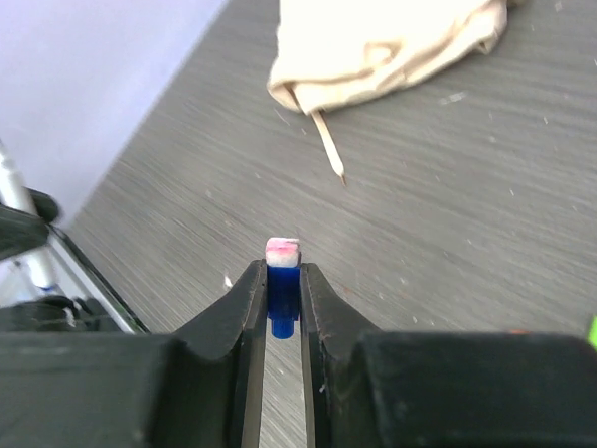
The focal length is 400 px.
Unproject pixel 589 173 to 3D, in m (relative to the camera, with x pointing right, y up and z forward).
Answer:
(0.224, 0.039, 0.306)

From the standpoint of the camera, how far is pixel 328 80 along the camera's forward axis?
40.7 centimetres

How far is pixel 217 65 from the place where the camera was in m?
0.574

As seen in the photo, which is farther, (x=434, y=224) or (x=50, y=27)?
(x=50, y=27)

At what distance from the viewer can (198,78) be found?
586 mm

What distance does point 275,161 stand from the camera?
455 mm

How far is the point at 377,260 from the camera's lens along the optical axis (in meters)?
0.357

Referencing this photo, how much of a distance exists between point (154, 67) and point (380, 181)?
48.1 centimetres

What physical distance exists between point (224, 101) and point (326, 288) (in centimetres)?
47.8

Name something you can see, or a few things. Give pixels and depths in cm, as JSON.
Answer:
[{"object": "bench", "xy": [456, 208], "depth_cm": 34.2}, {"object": "blue cap", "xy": [283, 301], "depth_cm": 14.0}]

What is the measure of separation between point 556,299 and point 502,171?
0.365 feet

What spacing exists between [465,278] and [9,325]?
0.388 m

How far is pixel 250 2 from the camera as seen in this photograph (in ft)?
1.967

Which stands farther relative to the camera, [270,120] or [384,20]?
[270,120]

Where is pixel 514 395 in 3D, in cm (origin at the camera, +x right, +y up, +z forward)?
(1.7, -1.4, 3.2)

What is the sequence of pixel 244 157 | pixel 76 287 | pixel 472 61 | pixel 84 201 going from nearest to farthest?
pixel 472 61 < pixel 244 157 < pixel 76 287 < pixel 84 201

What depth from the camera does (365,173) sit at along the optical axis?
39.5 cm

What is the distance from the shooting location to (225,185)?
47.7 cm
